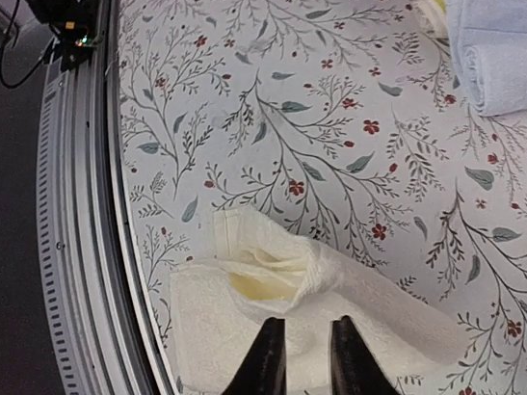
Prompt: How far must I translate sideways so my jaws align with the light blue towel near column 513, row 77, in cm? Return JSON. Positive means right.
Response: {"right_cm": 20.4}

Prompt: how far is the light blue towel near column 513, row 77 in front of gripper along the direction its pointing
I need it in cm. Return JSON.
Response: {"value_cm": 21.6}

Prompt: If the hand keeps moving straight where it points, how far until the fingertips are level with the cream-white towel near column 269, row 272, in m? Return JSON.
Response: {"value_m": 0.145}

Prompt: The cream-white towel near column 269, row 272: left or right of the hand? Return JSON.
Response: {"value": "left"}

